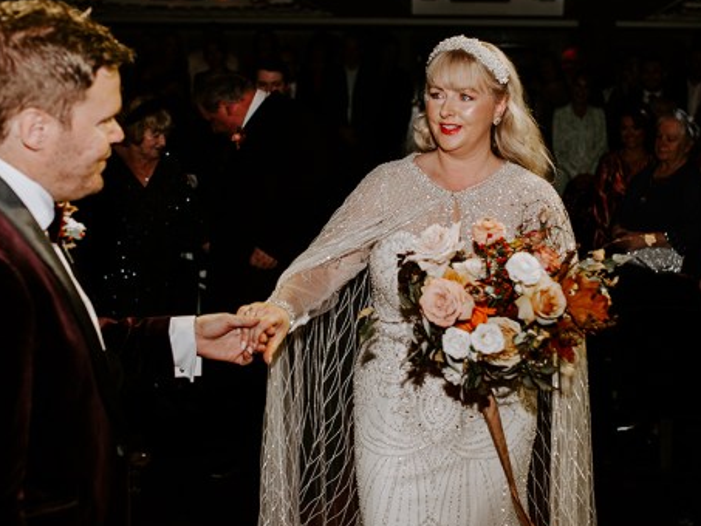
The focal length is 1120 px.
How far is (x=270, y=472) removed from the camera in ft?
11.2

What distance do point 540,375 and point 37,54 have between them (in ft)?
5.13

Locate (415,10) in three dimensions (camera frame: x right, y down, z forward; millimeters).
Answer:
(872, -3398, 15071)

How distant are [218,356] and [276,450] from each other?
87 cm

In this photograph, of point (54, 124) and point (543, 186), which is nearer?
point (54, 124)

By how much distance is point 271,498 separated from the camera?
11.2 ft

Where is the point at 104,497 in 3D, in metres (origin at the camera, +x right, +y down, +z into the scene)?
(-0.39, 0.37, 1.74)

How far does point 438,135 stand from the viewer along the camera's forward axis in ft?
10.9

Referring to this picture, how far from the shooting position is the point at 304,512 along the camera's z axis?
3754mm

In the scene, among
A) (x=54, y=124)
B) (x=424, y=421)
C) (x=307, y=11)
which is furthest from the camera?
(x=307, y=11)

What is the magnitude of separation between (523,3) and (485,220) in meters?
12.8

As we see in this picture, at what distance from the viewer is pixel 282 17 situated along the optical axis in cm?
1555

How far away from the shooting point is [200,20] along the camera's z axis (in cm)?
1529

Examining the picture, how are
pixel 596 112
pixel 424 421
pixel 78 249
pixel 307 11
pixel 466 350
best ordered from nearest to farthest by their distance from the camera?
pixel 466 350
pixel 424 421
pixel 78 249
pixel 596 112
pixel 307 11

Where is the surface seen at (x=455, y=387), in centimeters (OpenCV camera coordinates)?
(30, 35, 317)

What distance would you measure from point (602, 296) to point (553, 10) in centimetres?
1301

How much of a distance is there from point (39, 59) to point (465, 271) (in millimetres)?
1335

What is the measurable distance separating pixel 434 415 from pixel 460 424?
0.26 feet

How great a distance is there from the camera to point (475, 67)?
3.27 metres

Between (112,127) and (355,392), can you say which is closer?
(112,127)

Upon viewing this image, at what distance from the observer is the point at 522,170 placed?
3.39 meters

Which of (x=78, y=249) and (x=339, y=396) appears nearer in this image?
(x=339, y=396)

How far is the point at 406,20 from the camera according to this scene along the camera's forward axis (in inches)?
595
